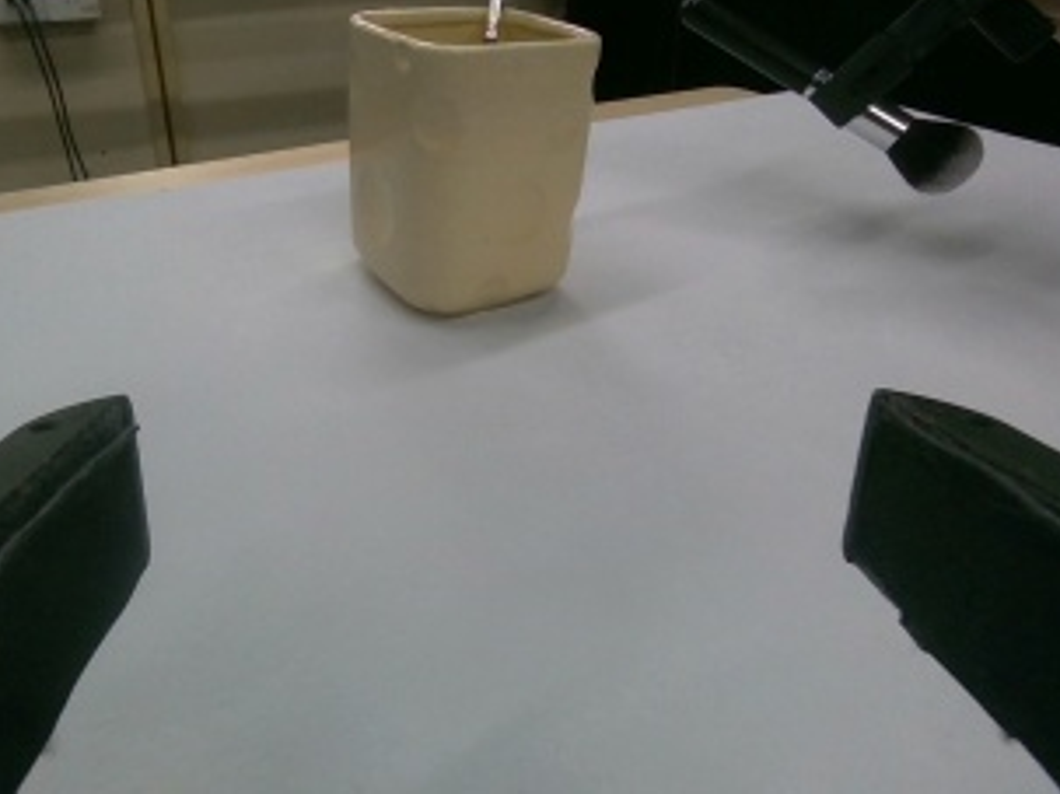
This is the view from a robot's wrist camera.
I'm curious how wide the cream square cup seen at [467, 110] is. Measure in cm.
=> Width-wise, the cream square cup seen at [467, 110] comes in at 9.4 cm.
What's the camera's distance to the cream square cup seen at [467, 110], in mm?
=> From the lens, the cream square cup seen at [467, 110] is about 268 mm away.
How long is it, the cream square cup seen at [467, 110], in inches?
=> The longest measurement of the cream square cup seen at [467, 110] is around 5.2 in.
